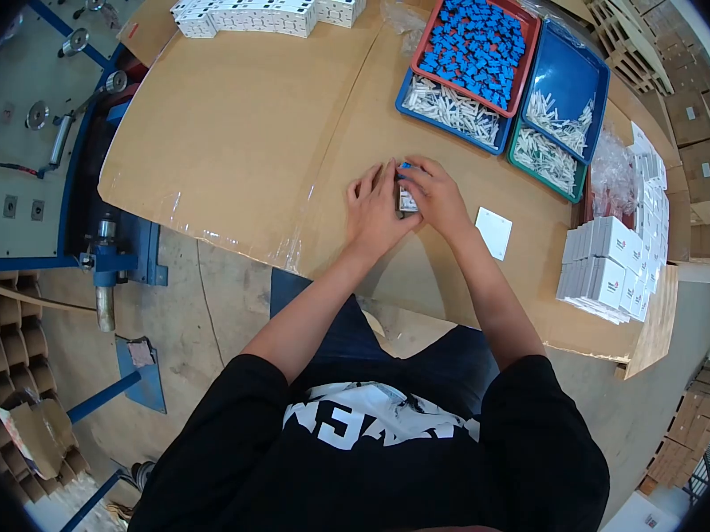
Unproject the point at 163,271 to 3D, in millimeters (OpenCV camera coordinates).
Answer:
(-963, 38, 1127)

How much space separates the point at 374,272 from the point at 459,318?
0.193 metres

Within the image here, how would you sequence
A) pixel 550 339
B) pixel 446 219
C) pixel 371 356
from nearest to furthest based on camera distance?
pixel 446 219 < pixel 371 356 < pixel 550 339

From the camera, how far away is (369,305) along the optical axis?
4.051ft

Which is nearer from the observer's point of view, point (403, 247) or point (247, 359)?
point (247, 359)

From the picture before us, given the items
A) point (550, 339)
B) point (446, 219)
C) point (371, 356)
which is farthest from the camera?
point (550, 339)

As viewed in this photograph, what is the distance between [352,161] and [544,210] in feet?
1.441

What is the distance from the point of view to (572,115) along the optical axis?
0.420m

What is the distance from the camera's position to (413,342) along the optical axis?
4.134 feet

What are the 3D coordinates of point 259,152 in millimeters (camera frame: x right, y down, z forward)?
(-193, -227, 489)

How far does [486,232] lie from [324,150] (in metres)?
0.351

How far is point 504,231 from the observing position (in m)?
0.496

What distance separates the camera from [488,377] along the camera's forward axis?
49.1 cm

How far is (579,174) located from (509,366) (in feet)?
1.644

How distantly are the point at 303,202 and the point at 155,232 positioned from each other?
3.625ft

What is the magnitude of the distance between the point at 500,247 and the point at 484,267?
14.0cm

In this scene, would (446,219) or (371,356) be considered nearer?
(446,219)

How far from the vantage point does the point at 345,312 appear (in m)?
0.512

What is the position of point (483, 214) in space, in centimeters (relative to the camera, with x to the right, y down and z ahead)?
(25.5, -10.0, 49.1)

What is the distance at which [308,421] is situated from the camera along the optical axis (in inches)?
10.05

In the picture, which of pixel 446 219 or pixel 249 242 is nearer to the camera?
pixel 446 219

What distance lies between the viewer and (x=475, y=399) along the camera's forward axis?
1.514 feet

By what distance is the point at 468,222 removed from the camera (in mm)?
420
